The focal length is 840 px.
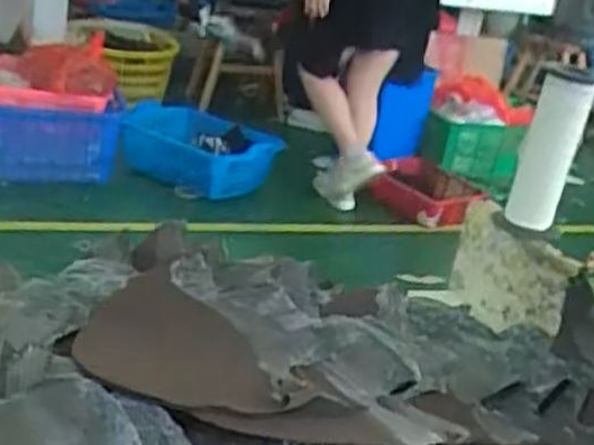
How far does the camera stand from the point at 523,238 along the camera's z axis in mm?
729

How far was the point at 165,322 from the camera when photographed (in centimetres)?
58.2

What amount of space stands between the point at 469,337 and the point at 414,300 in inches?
2.62

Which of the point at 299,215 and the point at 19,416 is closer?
the point at 19,416

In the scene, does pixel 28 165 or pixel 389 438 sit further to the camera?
pixel 28 165

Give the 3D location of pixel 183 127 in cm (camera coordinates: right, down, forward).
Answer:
(-34.9, -29.4, 257.1)

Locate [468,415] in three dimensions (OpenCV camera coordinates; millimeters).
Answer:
(121, 136, 591)

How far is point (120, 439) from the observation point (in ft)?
1.529

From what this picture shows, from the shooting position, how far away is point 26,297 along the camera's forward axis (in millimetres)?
605

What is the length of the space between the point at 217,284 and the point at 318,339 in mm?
90

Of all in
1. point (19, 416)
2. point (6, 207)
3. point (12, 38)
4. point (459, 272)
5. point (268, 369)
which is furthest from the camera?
point (6, 207)

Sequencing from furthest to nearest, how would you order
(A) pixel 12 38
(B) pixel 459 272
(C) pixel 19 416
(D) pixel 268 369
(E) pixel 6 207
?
(E) pixel 6 207, (A) pixel 12 38, (B) pixel 459 272, (D) pixel 268 369, (C) pixel 19 416

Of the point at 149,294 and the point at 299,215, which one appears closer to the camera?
the point at 149,294

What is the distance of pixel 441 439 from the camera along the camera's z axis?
528 millimetres

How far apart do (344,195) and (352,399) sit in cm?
245.9

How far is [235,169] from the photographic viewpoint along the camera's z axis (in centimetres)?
298.1

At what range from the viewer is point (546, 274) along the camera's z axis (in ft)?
2.296

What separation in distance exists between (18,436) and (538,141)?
46.3 centimetres

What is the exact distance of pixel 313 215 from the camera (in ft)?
9.491

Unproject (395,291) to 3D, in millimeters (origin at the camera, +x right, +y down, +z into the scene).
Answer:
(84, 59, 715)

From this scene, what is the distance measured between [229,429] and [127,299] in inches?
5.90

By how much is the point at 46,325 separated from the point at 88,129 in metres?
1.792

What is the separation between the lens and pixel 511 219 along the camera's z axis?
72.6cm
